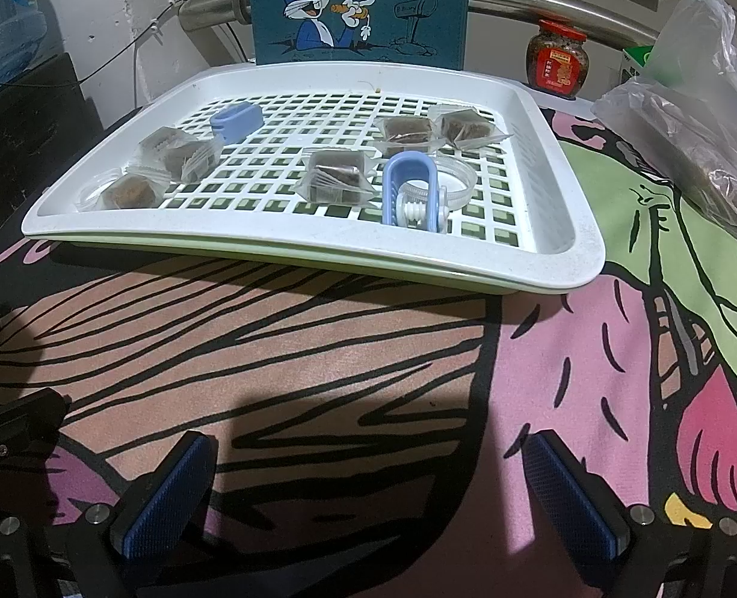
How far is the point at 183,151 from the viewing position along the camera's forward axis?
7.45 inches

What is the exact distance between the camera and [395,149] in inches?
7.72

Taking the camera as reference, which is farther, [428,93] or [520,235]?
[428,93]

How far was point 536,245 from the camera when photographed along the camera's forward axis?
0.157 m

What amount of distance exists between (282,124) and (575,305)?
8.89 inches

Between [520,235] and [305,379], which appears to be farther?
[520,235]

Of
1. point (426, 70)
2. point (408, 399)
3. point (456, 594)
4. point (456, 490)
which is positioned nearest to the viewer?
point (456, 594)

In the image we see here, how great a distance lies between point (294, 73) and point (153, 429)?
0.317m

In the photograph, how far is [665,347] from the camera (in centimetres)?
13.1

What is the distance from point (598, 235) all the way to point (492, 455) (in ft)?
0.313

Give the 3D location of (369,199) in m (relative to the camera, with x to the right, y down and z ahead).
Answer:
(0.000, -0.047, 0.171)

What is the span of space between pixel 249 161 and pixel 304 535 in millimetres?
202

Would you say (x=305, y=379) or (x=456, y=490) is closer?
(x=456, y=490)

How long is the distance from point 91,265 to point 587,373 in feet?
0.845

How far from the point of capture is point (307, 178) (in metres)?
0.169

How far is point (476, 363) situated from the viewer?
0.426ft

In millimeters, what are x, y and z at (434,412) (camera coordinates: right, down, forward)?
(22, 38, 118)

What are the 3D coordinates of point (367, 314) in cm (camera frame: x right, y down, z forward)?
(0.0, 0.6, 14.5)

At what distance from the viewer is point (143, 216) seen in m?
0.133

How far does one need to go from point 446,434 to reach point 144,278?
156 millimetres

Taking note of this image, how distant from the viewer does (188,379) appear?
0.412 feet

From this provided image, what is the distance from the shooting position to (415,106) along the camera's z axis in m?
0.269

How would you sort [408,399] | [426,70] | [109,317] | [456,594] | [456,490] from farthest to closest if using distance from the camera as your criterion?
[426,70] → [109,317] → [408,399] → [456,490] → [456,594]
